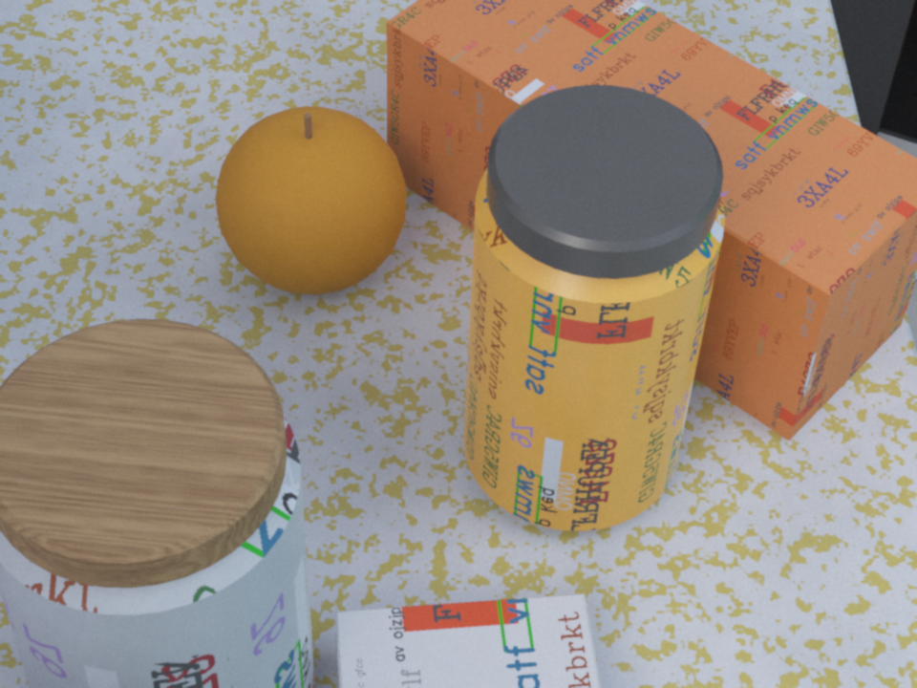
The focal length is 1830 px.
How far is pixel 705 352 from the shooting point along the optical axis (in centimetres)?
63.5

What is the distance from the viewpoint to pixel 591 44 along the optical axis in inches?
25.39

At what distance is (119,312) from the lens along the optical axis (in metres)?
0.662

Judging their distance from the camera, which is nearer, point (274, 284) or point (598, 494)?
point (598, 494)

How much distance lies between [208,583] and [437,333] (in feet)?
0.725

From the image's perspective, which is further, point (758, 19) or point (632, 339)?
point (758, 19)

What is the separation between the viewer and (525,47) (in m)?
0.643

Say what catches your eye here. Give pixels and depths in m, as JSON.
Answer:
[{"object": "jar", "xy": [152, 514], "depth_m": 0.447}]

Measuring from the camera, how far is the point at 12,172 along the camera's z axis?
0.705 meters

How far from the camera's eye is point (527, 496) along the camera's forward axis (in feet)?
1.938

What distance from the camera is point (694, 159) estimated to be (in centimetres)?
52.1

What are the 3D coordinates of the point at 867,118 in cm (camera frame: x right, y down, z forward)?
(40.7, -22.5, 182.1)

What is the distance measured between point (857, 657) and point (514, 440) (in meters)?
0.129

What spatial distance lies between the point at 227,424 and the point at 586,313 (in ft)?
0.366

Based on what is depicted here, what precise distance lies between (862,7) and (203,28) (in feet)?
3.607

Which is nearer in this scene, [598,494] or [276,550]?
[276,550]

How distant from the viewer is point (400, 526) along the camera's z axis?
60.6 centimetres

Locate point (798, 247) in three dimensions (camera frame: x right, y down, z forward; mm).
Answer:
(109, -31, 585)
